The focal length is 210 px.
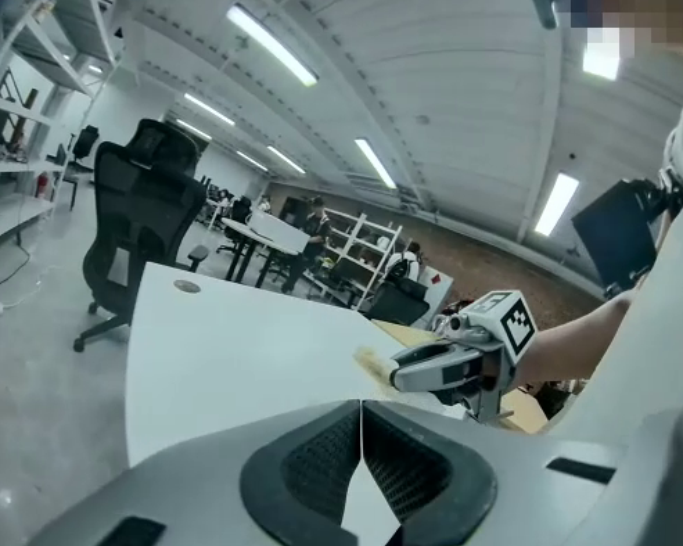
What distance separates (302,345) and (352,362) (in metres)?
0.122

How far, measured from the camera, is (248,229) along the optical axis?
7.870ft

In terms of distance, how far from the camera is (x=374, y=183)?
4.426 m

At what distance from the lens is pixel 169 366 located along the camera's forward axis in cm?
19.4

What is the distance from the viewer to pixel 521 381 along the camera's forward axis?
0.196 m

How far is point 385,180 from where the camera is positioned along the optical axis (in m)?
3.508

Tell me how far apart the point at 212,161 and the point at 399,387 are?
6834mm

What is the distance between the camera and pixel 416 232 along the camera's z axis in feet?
14.265

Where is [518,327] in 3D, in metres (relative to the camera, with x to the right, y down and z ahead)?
(0.204, 0.058, 0.189)

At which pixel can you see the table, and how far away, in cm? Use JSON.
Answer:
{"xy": [229, 352], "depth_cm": 27.9}

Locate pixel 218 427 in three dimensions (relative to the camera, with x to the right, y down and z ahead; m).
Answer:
(-0.125, 0.147, 0.157)

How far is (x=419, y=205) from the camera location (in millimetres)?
4184

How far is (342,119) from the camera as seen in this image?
3.058 meters

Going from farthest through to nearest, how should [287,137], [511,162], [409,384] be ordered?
[287,137] > [511,162] > [409,384]

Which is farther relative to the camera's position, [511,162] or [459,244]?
[459,244]

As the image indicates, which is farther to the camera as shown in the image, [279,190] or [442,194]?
[279,190]

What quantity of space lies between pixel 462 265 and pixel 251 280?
3703 millimetres

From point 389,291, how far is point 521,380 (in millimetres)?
1896
